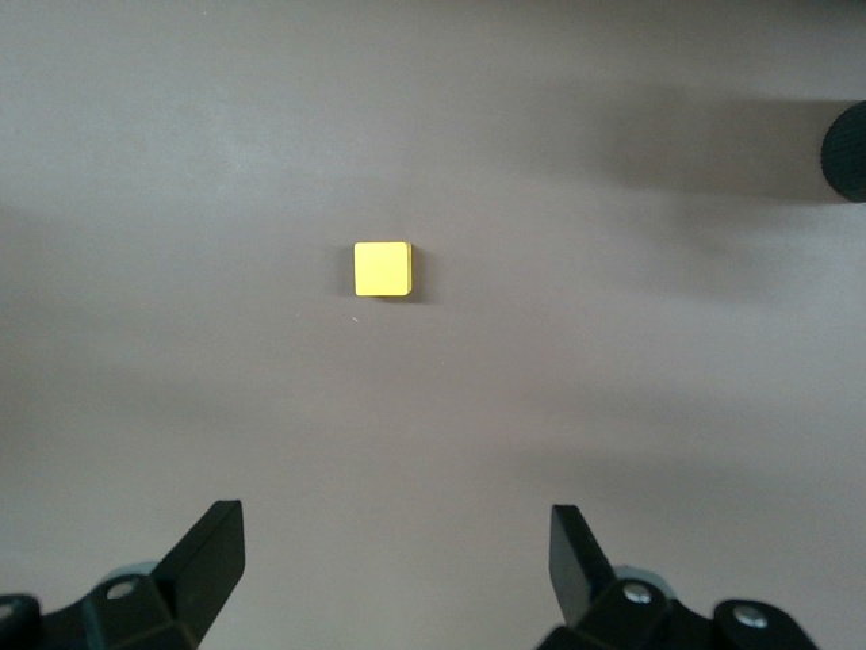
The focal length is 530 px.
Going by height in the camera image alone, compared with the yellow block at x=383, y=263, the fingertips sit lower.
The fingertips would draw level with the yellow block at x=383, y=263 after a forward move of 335 mm.
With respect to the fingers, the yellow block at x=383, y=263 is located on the left.
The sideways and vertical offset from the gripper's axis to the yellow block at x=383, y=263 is 35 mm left and 81 mm up.
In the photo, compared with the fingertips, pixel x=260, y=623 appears lower.
